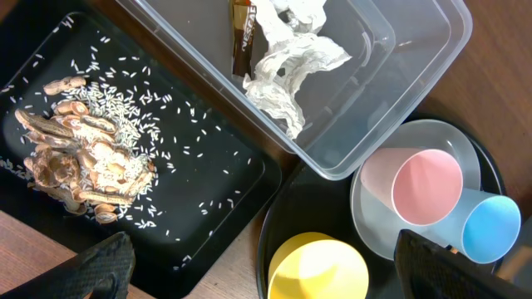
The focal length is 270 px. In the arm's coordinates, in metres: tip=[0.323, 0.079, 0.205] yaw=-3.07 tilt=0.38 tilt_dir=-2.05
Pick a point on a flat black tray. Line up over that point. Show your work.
Flat black tray: pixel (217, 166)
Where the gripper would land: (227, 155)
Error right in the image ≈ -0.012 m
Error up in the image ≈ -0.012 m
Image right, in the arm's axes = (cos(yaw), sin(yaw)) = (cos(-3.07), sin(-3.07)) = (-0.997, -0.072)
Image up, in the arm's axes = (-sin(yaw), cos(yaw)) = (0.072, -0.997)
Move = error right * image right + error up * image up = -0.012 * (-0.997, -0.072) + (-0.012) * (0.072, -0.997) = (0.011, 0.013) m
New position = tip + move = (0.323, 0.079) + (0.011, 0.013) = (0.334, 0.092) m
Length of the move = sqrt(0.011^2 + 0.013^2) = 0.017 m
Lined up before moving (within 0.02 m)? 0.017 < 0.02, so yes
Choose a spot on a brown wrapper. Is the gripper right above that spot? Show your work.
Brown wrapper: pixel (241, 37)
Where the gripper would land: (227, 155)
Error right in the image ≈ 0.011 m
Error up in the image ≈ 0.117 m
Image right, in the arm's axes = (cos(yaw), sin(yaw)) = (cos(-3.07), sin(-3.07)) = (-0.997, -0.072)
Image up, in the arm's axes = (-sin(yaw), cos(yaw)) = (0.072, -0.997)
Move = error right * image right + error up * image up = 0.011 * (-0.997, -0.072) + 0.117 * (0.072, -0.997) = (-0.003, -0.117) m
New position = tip + move = (0.323, 0.079) + (-0.003, -0.117) = (0.320, -0.038) m
Length of the move = sqrt((-0.003)^2 + (-0.117)^2) = 0.117 m
Lined up (within 0.02 m)? 0.117 >= 0.02, so no
